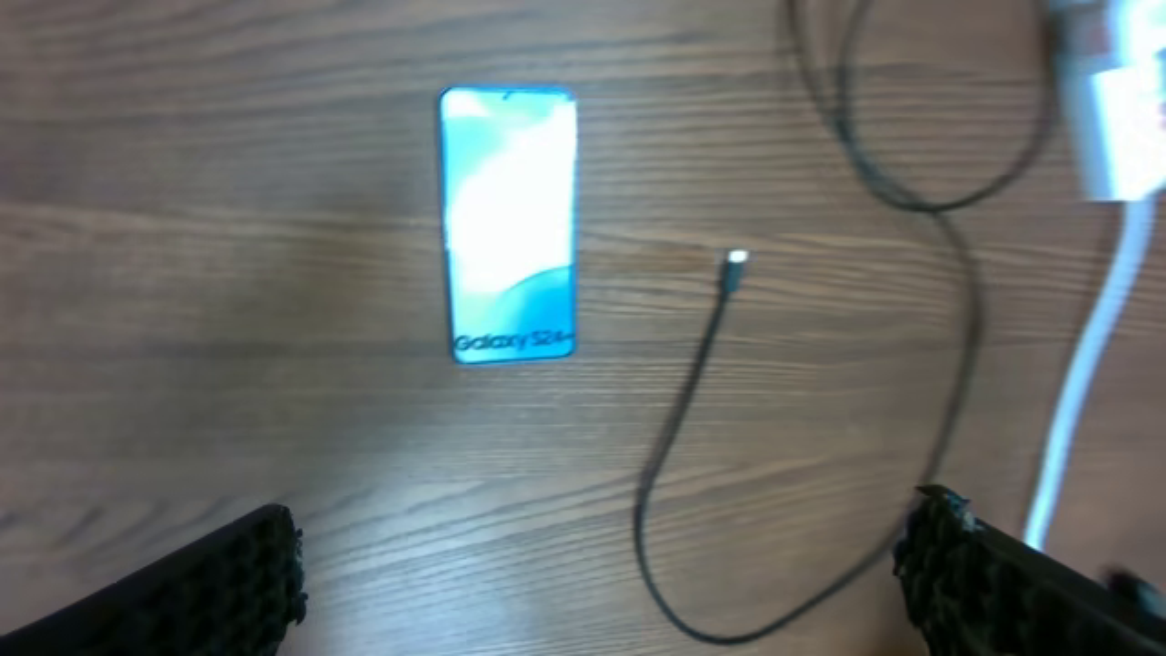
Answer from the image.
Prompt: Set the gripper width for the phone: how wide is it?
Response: The breadth of the phone is about 7.5 cm.

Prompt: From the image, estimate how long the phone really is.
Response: From one end to the other, the phone is roughly 15.7 cm.

